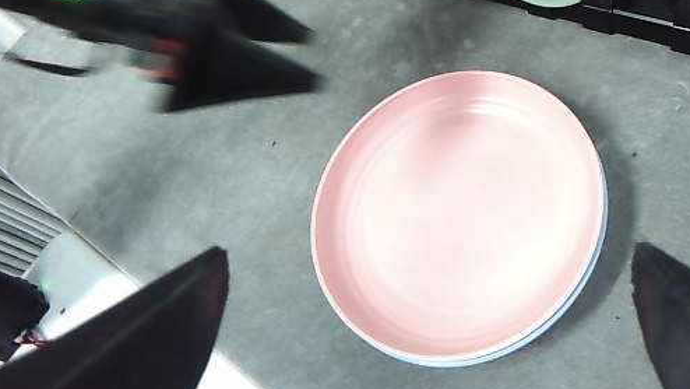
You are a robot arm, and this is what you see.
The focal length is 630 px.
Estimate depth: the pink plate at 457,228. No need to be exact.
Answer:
43 cm
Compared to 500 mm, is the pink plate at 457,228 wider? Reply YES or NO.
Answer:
NO
